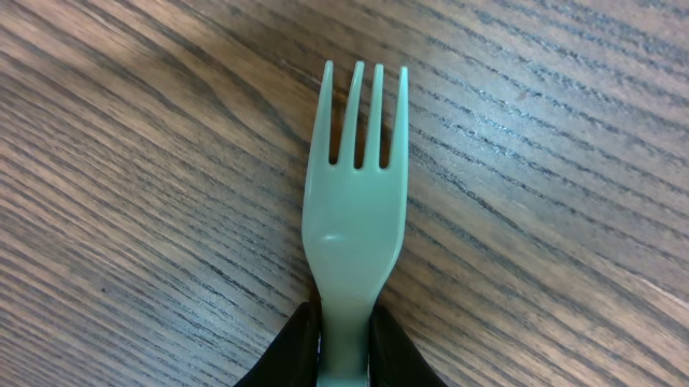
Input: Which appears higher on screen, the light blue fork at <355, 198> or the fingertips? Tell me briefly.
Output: The light blue fork at <355, 198> is higher in the frame.
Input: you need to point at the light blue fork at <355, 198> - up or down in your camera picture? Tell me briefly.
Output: Up from the camera's view.
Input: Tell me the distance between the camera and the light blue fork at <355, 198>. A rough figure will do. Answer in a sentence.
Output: The light blue fork at <355, 198> sits about 0.09 metres away.
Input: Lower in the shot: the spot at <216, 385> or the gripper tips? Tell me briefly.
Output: The spot at <216, 385> is lower in the shot.
